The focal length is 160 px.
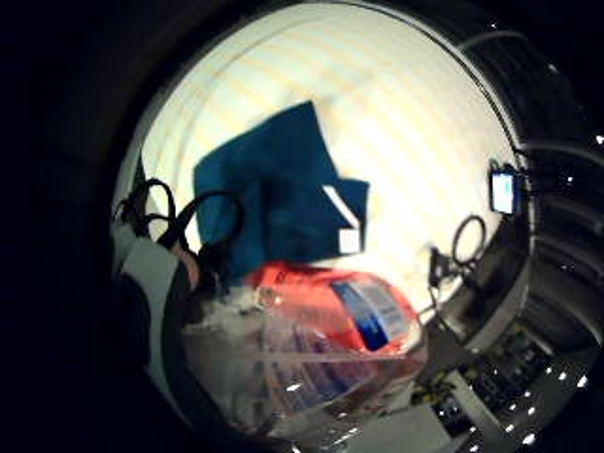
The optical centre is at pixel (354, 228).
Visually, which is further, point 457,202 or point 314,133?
point 457,202

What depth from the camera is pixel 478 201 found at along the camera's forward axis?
1.124 feet

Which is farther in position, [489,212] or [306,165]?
[489,212]

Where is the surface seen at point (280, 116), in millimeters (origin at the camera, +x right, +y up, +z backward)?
(-135, 205, -211)

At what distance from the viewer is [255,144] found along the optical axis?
21.4 centimetres

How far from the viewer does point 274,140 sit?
22.1 cm

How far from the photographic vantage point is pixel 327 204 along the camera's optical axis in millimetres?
265

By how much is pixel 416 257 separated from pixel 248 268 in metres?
0.357

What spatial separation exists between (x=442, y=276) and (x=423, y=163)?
10.99 inches

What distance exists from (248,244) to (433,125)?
0.473 metres

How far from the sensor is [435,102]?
0.272 meters

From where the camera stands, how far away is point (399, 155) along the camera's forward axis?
27.6 cm

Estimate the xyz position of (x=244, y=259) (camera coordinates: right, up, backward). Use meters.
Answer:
(-0.212, -0.060, -0.246)

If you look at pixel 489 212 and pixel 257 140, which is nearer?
pixel 257 140

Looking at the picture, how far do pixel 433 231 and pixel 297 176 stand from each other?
30.4 cm

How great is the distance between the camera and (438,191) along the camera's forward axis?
308 mm

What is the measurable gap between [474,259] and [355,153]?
0.459 meters

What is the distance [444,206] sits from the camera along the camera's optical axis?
0.318 metres

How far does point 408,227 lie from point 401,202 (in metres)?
0.054

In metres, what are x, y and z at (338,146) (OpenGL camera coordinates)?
(-0.028, 0.147, -0.251)

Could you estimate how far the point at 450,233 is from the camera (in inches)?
13.30
